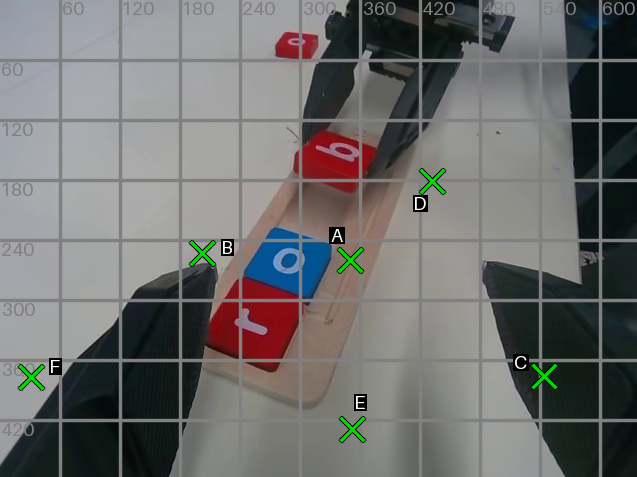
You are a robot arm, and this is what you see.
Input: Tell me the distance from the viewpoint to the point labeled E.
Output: 137 mm.
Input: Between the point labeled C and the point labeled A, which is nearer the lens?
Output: The point labeled C.
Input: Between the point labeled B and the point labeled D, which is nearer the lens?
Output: The point labeled B.
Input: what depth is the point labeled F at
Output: 144 mm.
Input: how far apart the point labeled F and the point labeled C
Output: 169 mm.
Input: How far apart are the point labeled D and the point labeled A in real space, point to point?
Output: 77 mm.
